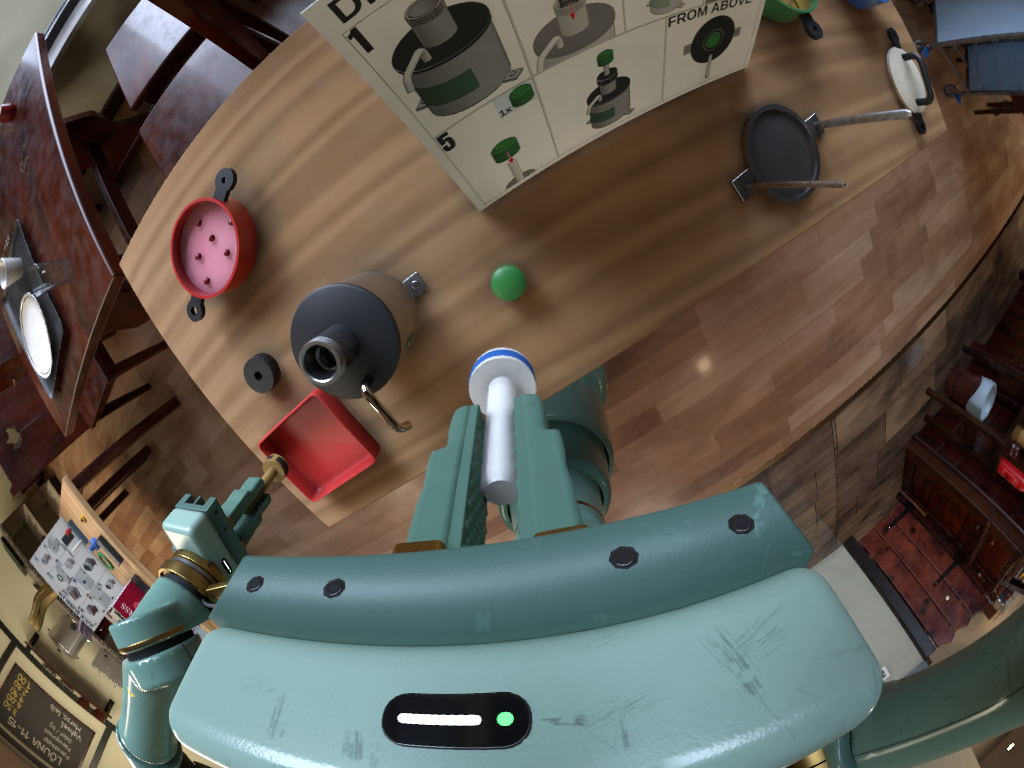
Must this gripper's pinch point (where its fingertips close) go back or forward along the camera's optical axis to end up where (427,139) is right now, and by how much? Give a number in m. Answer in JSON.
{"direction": "forward", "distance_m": 0.118}

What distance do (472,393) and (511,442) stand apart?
0.058 meters

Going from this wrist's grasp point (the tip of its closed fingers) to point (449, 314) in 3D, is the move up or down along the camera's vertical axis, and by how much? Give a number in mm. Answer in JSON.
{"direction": "up", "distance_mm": 100}

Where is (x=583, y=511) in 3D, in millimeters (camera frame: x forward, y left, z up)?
(653, -127, -226)

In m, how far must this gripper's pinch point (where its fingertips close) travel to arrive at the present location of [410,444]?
0.415

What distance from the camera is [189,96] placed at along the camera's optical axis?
0.537 metres

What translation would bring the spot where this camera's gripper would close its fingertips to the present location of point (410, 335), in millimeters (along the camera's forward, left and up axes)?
(269, 110, 69)

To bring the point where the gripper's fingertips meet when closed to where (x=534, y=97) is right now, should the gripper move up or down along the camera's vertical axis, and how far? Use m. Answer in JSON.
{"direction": "up", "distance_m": 0.268}

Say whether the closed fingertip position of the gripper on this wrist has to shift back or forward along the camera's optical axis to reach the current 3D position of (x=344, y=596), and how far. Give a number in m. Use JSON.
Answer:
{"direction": "back", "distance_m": 0.096}

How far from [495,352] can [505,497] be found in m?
0.084

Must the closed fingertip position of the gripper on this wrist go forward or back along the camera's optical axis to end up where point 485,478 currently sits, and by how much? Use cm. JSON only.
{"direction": "back", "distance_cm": 3.9}

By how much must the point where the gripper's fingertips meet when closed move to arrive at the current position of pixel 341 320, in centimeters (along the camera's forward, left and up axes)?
(19.6, 16.1, 7.7)

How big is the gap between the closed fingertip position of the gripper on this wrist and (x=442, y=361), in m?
0.348

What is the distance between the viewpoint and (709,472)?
1574 mm

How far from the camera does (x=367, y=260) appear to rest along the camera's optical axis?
43.1 cm

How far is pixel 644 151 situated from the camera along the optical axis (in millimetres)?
383

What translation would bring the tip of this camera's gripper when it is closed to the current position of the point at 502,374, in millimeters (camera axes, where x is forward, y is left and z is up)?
(27, 0, 19)

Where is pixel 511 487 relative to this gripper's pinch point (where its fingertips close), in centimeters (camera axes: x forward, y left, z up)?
(-4.0, -0.4, -1.6)

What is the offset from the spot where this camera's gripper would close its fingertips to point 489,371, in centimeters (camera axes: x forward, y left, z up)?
(2.6, 0.6, 2.1)
